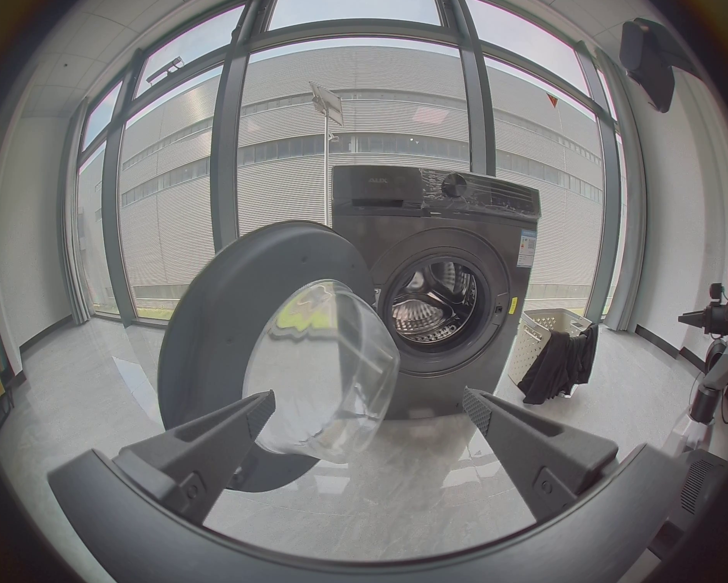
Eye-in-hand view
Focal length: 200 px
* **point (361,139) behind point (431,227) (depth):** 468 mm
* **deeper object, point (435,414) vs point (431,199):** Point (435,414)
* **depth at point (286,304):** 233 mm
